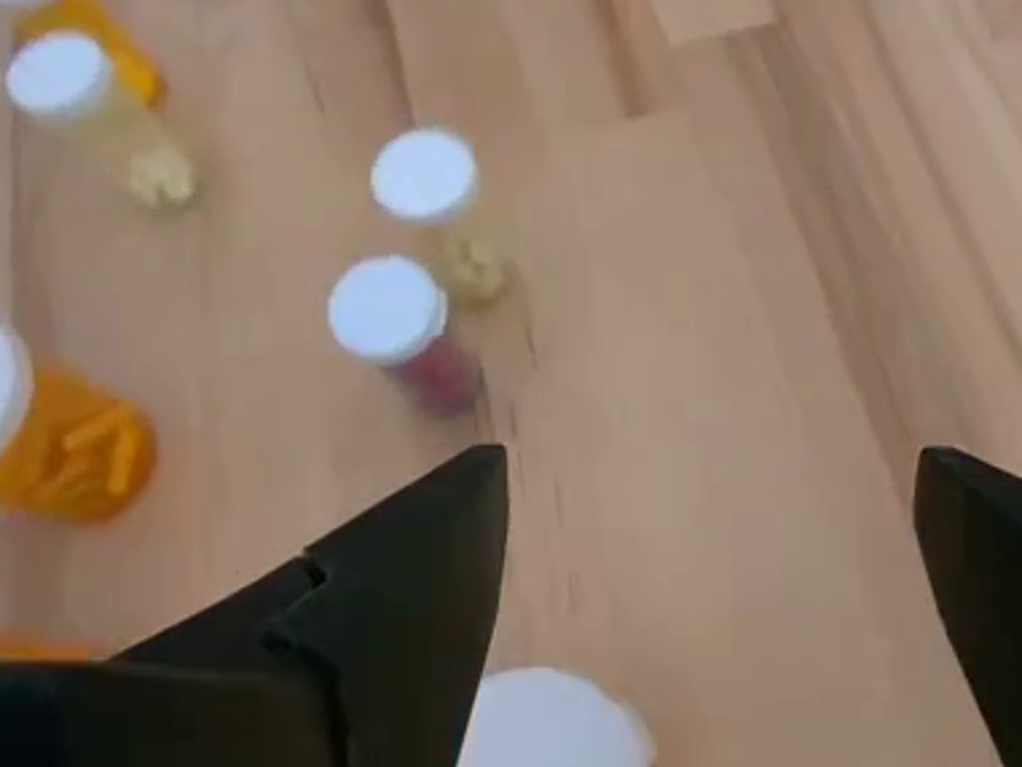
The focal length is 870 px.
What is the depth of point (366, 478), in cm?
25.7
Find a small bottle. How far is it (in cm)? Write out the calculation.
Location: (60, 79)
Opposite edges: (26, 45), (186, 204)
Span in the image = √((186 − 26)² + (204 − 45)²) = 226 px
Actual span ≈ 6.6 cm
Distance = focal length × actual span ÷ span in the image = 870 × 6.6 ÷ 226 = 25.4 cm
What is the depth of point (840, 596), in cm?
24.1
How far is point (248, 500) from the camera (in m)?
0.256
